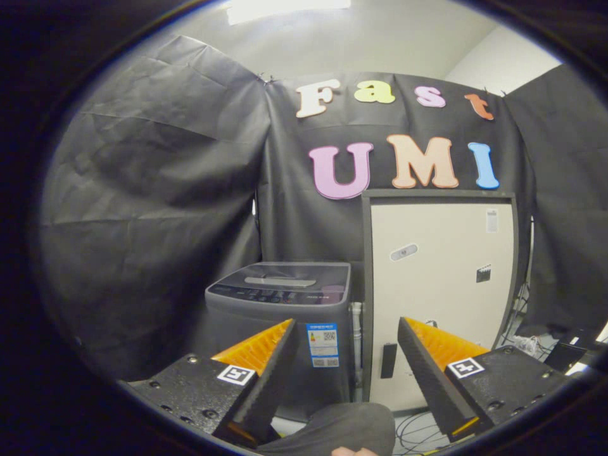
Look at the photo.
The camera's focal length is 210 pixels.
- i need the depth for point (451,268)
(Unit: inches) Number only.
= 11.1
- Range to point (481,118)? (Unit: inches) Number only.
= 22.5
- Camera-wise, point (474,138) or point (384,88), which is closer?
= point (474,138)
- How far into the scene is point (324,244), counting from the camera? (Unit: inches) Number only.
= 30.1
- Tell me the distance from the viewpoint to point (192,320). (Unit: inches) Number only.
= 20.5
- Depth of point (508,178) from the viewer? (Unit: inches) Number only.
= 21.2
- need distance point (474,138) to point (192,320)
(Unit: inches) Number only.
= 52.2
